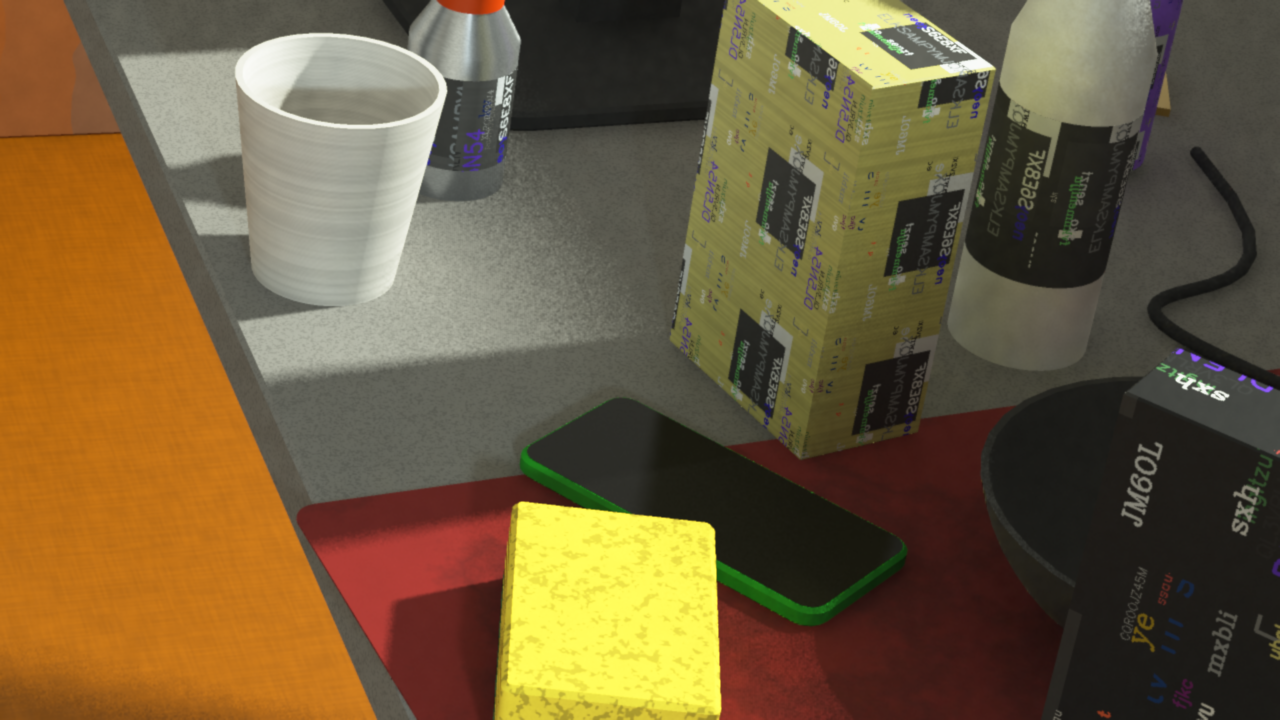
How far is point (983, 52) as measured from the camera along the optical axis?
156.0cm

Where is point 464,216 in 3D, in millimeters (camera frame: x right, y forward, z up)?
(-76, 1337, 62)

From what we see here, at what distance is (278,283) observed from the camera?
125.4 centimetres

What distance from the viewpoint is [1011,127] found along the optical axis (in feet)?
4.083

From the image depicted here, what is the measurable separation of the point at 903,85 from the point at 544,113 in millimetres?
319

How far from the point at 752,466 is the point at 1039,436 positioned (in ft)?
0.359

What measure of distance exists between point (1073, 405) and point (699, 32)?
0.405m

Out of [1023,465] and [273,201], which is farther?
[273,201]

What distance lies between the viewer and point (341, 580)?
109.1 centimetres

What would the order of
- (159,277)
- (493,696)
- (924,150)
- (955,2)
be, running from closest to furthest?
(493,696) → (924,150) → (955,2) → (159,277)

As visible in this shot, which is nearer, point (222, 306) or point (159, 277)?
point (222, 306)

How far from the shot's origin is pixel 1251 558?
2.991 ft

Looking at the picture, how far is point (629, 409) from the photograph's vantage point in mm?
1201

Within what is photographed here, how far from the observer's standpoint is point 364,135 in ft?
3.949

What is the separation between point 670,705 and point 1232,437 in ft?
0.692

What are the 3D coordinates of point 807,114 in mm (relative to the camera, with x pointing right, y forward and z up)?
(63, 1155, 92)

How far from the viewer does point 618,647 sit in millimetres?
1022
